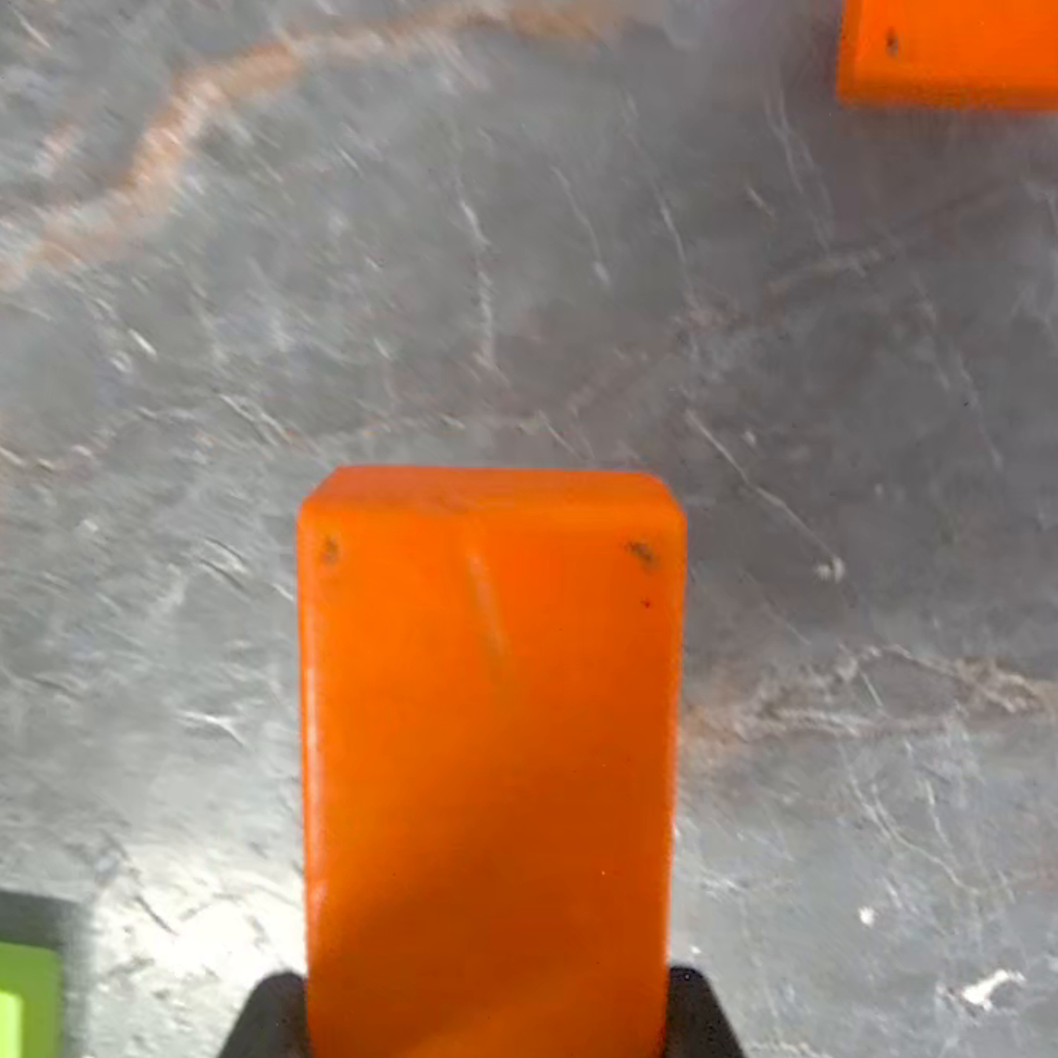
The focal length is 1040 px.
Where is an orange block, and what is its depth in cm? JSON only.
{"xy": [488, 589], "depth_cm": 7.5}
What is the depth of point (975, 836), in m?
0.154
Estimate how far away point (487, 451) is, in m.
0.156
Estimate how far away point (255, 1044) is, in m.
0.083
